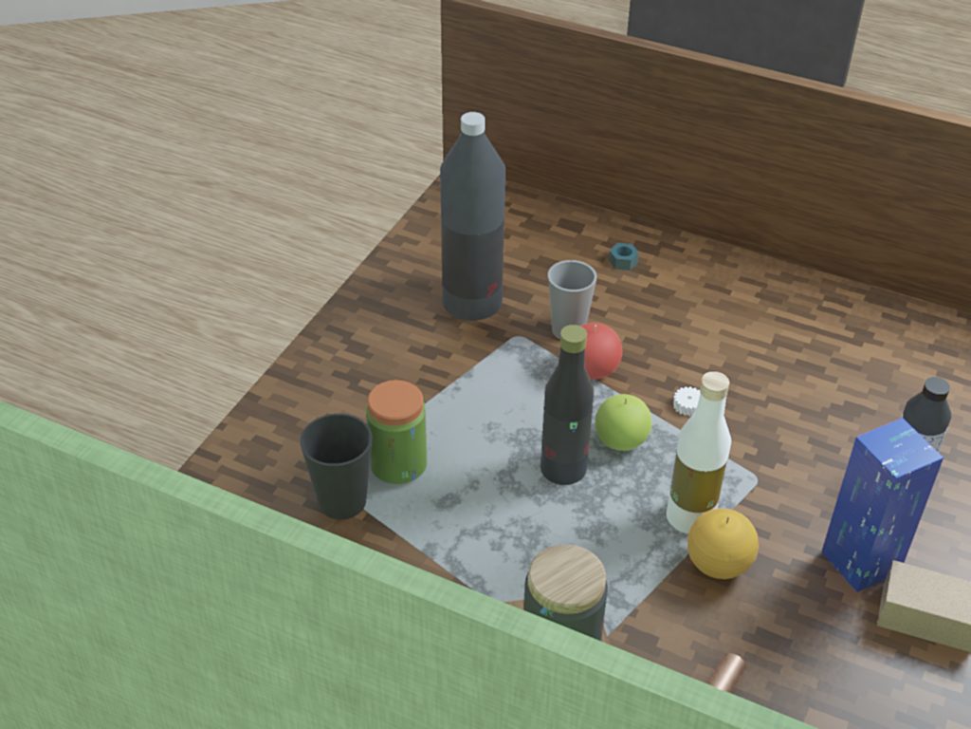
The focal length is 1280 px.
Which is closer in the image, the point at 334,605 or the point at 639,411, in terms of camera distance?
the point at 334,605

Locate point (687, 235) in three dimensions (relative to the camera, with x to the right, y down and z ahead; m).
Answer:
(0.315, -0.200, 2.000)

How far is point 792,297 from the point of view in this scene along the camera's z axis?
1895mm

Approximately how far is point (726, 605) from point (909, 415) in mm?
334

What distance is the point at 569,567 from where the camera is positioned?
126.3cm

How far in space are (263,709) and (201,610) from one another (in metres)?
0.12

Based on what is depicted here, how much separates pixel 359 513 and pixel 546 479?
0.787 feet

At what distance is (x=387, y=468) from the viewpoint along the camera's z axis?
159.7 centimetres

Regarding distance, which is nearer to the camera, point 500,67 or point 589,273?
point 589,273

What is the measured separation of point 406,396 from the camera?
5.133 feet

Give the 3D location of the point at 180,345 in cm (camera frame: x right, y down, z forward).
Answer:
(-75.9, -4.8, 319.8)

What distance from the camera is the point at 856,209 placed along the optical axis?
72.71 inches

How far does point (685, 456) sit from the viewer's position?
1.49 meters

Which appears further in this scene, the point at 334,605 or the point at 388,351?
the point at 388,351

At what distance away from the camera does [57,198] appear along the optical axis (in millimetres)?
3636

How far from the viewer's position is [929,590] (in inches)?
57.12

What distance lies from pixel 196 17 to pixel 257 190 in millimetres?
1055
